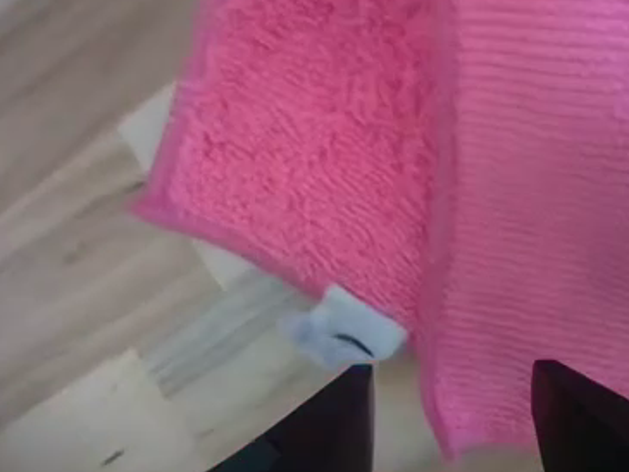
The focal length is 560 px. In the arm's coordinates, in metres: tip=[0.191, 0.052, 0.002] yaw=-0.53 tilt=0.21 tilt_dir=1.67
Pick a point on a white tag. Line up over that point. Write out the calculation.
White tag: pixel (347, 326)
Spot straight below the gripper: (451, 367)
Offset right in the picture ≈ -0.024 m
Offset up in the picture ≈ 0.007 m
Picture right, in the arm's axes = (cos(yaw), sin(yaw)) = (cos(-0.53), sin(-0.53)) = (0.863, -0.506)
Picture up, in the arm's axes = (-sin(yaw), cos(yaw)) = (0.506, 0.863)
Move = offset right × picture right + offset up × picture up = -0.024 × (0.863, -0.506) + 0.007 × (0.506, 0.863) = (-0.017, 0.018) m
Target = tip + move = (0.191, 0.052) + (-0.017, 0.018) = (0.174, 0.070) m
Length of the move = √((-0.017)² + 0.018²) = 0.025 m
Already lined up (within 0.02 m)? 0.025 ≥ 0.02, so no
